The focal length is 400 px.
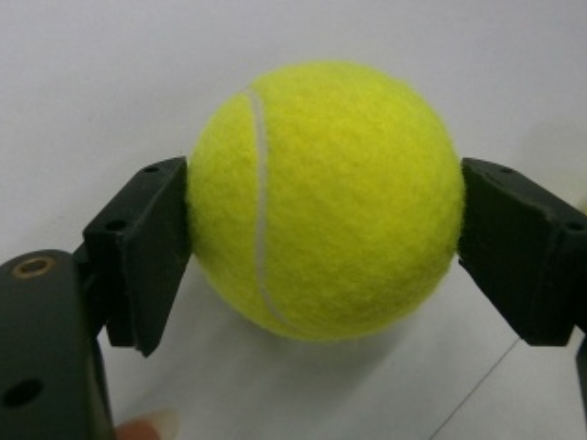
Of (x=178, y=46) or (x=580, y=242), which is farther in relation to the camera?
(x=178, y=46)

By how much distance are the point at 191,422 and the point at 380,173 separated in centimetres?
8.0

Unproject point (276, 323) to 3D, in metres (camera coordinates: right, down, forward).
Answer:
(-0.004, 0.023, 0.090)

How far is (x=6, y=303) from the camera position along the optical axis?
63 mm

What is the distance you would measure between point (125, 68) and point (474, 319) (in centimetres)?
15.2

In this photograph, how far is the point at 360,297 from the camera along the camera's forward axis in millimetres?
83

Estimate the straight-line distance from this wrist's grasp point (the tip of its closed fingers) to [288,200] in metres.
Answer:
0.029

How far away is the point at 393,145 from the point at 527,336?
0.160 ft

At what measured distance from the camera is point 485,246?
0.311ft

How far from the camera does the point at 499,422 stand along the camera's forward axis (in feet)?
0.376

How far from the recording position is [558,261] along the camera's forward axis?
0.244ft

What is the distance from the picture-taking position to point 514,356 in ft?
0.406

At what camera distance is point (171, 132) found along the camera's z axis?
140mm

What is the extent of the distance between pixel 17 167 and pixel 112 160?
0.029m

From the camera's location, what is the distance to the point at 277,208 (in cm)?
8.0

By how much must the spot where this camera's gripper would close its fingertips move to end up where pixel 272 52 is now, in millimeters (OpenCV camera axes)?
(-14, -64, 54)

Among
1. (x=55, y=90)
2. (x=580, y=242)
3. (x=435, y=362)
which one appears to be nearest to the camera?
(x=580, y=242)

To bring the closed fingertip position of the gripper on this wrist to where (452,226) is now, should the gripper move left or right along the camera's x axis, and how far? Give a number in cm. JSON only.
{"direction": "right", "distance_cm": 3.1}

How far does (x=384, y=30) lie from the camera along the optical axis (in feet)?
0.582

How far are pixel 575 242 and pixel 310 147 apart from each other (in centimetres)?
5.2

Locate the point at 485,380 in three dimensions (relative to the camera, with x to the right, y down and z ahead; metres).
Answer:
(0.058, 0.049, 0.119)

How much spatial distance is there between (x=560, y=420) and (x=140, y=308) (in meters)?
0.124

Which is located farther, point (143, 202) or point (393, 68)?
point (393, 68)

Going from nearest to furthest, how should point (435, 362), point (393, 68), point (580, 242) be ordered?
point (580, 242), point (435, 362), point (393, 68)

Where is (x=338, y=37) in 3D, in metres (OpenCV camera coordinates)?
(0.019, -0.079, 0.171)

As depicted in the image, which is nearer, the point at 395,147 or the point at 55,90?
the point at 395,147

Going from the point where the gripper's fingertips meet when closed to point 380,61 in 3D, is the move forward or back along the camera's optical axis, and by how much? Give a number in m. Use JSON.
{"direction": "forward", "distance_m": 0.061}
